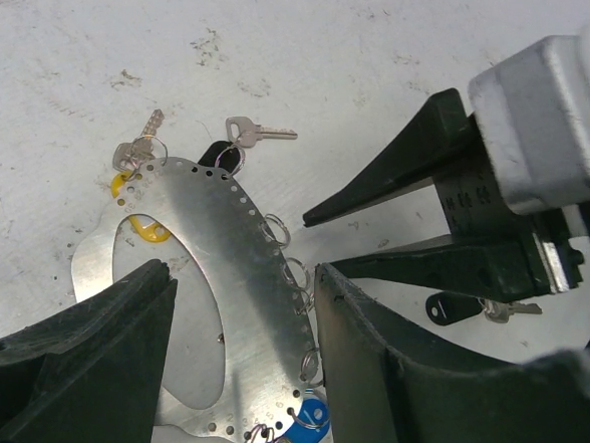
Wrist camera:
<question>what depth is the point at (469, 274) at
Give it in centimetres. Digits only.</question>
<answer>18.3</answer>
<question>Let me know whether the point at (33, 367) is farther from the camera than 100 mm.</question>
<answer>no</answer>
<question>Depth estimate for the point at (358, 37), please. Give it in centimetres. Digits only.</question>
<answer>38.6</answer>
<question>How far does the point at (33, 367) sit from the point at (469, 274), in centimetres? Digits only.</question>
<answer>16.5</answer>
